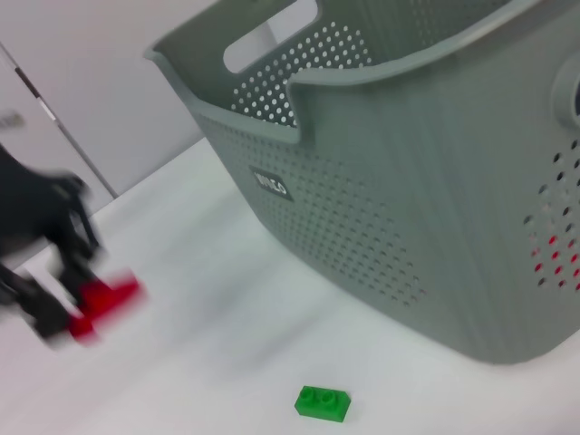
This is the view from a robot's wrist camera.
Input: Which of pixel <82, 274> or pixel <300, 240> is the shorter distance from the camera? Tell me briefly.
Output: That would be pixel <82, 274>.
Input: How much farther than pixel <317, 24> is pixel <85, 93> from the camera? Tell me briefly.
Output: It's 19.3 centimetres deeper.
Input: what depth is the pale wall at <101, 82> at
Tell me briefly.
Output: It's 73.6 centimetres away.
